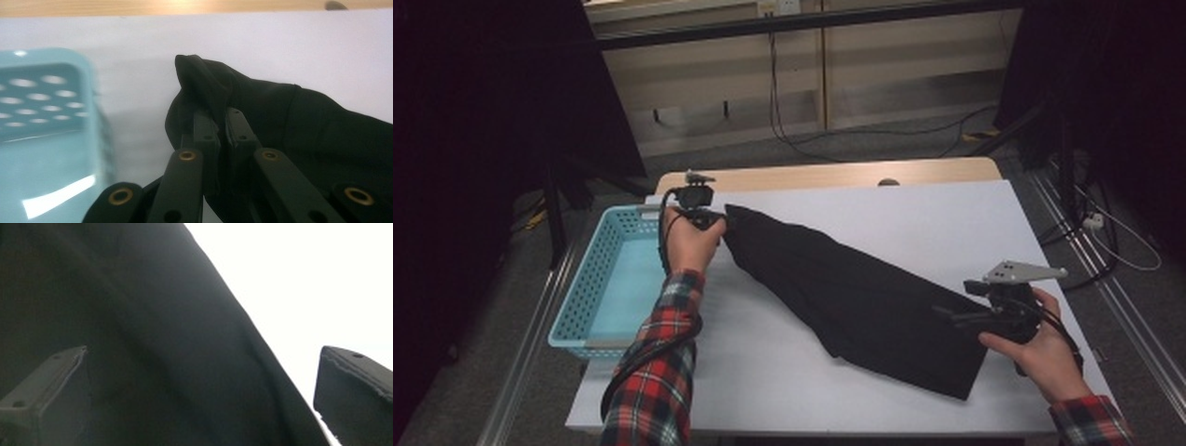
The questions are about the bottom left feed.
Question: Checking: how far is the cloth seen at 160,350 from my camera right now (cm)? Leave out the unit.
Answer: 16.2

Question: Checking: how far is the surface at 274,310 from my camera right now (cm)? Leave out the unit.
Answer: 19.0

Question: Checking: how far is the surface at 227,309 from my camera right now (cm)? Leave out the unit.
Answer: 17.5

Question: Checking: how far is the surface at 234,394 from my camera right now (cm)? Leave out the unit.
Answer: 13.9

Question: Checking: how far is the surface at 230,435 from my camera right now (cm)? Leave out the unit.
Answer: 12.6

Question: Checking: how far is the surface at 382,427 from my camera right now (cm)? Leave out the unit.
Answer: 6.9

